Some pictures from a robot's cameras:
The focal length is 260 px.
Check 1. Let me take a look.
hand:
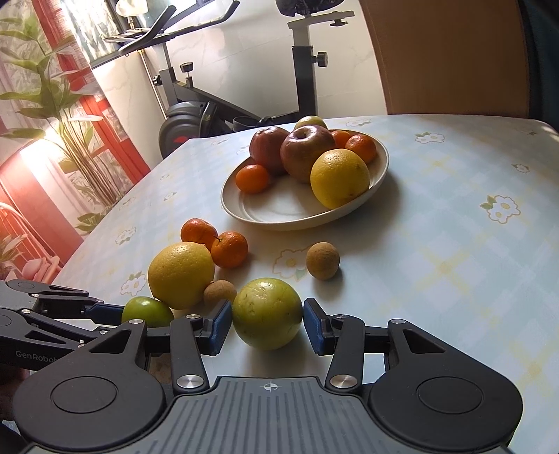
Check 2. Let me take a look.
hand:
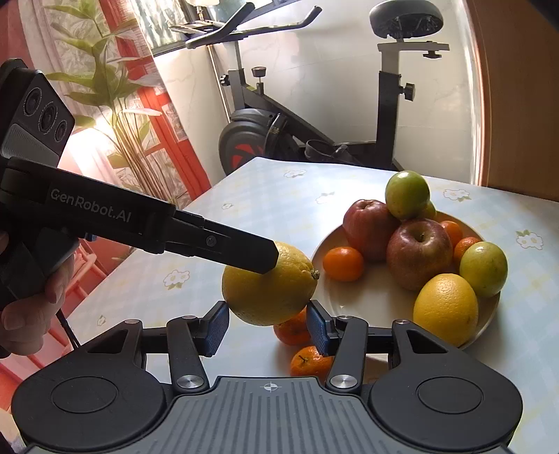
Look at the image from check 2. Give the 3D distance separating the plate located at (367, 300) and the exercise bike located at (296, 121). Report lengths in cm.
77.8 centimetres.

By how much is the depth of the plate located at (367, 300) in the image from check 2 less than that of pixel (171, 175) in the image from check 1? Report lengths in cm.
26.5 centimetres.

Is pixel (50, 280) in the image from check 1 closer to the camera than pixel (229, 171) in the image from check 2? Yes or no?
Yes.

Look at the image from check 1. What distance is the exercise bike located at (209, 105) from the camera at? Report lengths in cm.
89.0 centimetres.

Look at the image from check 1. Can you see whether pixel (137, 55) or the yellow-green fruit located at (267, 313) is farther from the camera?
Pixel (137, 55).

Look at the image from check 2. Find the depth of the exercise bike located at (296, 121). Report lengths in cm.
84.2 centimetres.

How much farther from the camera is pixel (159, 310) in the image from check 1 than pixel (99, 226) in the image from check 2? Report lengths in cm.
10.7 centimetres.

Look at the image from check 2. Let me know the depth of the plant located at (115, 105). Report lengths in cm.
60.8 centimetres.

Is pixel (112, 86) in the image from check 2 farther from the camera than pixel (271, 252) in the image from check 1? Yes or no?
Yes.

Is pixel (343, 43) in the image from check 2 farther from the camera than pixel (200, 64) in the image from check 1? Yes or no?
No.

